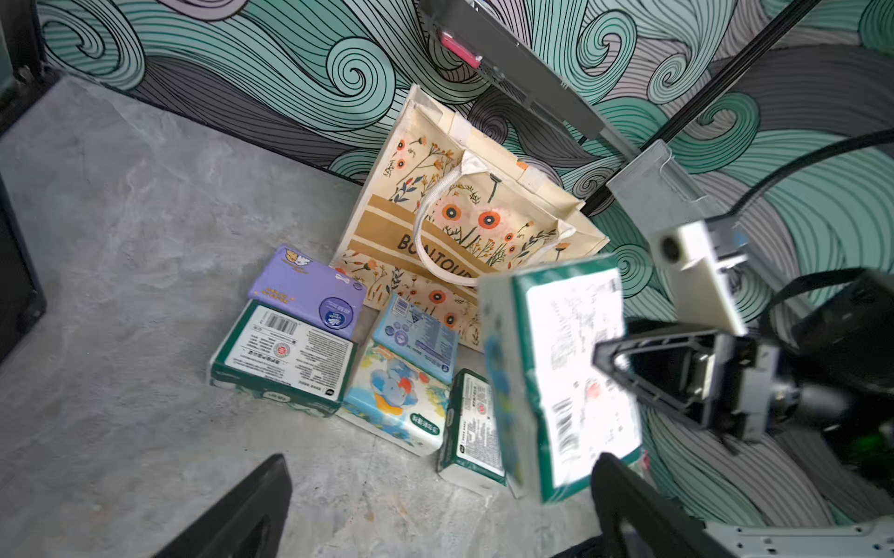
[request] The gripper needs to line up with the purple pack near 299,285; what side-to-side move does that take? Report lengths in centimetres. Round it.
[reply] left by 19 centimetres
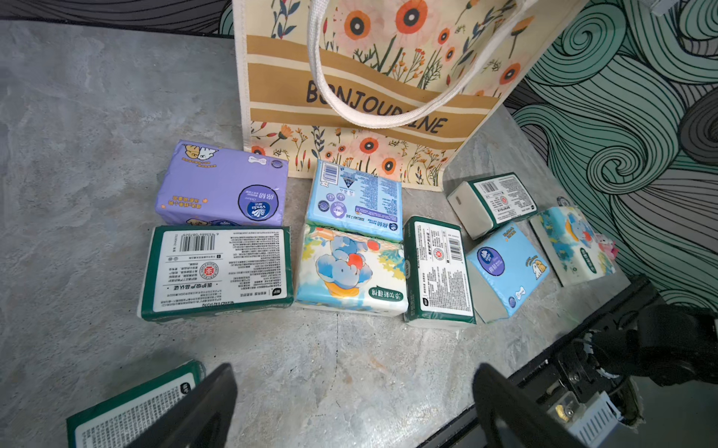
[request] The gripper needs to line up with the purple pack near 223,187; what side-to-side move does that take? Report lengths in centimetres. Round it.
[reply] left by 15 centimetres
